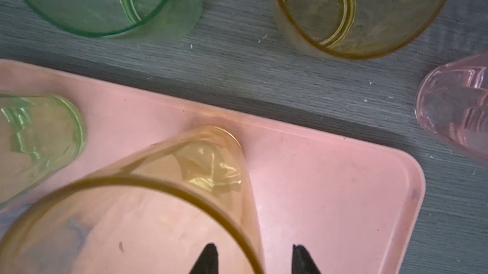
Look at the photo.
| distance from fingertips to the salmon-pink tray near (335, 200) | 14.5 cm |
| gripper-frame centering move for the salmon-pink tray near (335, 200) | 7.5 cm to the right, then 7.2 cm down |
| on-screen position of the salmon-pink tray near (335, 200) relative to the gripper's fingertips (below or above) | Above |
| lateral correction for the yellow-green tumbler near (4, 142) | Left |
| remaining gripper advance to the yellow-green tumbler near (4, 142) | 5.3 cm |
